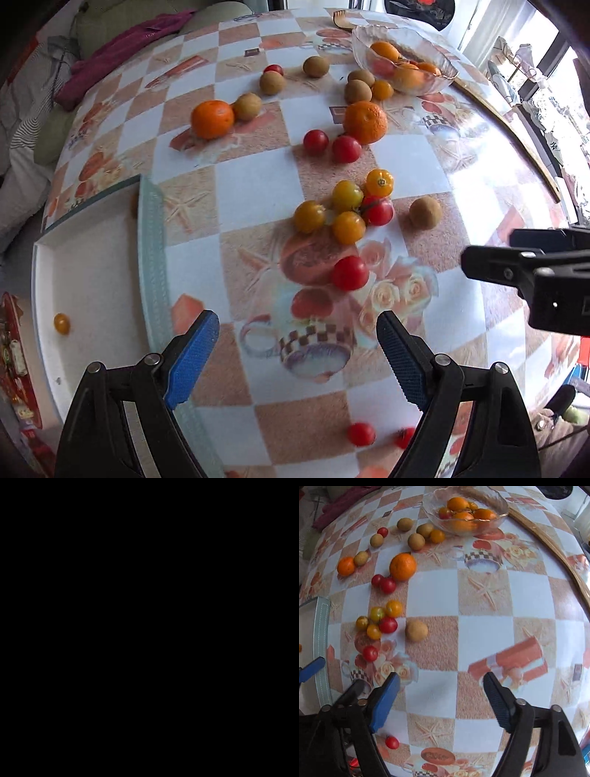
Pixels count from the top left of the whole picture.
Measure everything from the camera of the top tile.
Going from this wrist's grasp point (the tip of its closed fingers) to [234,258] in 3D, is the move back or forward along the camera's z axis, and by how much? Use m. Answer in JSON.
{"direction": "forward", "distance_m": 0.024}

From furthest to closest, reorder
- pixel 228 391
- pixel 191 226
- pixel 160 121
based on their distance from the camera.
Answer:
pixel 160 121, pixel 191 226, pixel 228 391

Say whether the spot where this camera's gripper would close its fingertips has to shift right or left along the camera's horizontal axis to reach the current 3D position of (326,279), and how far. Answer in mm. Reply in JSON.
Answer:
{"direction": "right", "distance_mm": 20}

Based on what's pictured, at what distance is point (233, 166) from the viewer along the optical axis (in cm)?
17.2

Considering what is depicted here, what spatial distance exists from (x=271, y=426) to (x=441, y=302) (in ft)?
0.511

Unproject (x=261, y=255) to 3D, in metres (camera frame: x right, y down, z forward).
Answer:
(-0.025, 0.004, 0.155)

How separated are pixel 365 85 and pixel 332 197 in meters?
0.124

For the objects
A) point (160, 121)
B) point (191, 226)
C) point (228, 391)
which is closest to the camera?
point (228, 391)

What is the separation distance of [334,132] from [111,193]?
203mm

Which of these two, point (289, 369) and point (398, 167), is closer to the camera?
point (289, 369)

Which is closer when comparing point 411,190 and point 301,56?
point 411,190

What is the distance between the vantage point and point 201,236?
15.9 cm

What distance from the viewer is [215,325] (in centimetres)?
10.7

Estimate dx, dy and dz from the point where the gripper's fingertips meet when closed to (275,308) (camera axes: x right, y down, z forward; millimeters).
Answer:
(-13, 4, 16)

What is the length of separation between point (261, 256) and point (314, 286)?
4.1 centimetres

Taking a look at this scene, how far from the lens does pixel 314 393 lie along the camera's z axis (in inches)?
5.24

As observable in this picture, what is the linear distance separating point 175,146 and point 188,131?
0.020 m

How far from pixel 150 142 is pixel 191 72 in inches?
5.06

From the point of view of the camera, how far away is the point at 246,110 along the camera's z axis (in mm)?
166

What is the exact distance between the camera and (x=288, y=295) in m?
0.148

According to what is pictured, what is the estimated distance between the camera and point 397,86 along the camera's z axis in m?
0.176

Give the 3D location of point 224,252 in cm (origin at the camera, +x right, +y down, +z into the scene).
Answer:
(-5.1, 0.2, 15.6)

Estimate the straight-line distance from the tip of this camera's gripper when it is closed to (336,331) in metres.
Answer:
0.035

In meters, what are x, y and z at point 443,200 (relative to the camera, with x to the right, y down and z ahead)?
(0.124, -0.042, 0.161)

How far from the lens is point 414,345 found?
7.7 centimetres

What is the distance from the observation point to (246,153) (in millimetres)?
174

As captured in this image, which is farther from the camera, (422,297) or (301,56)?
(301,56)
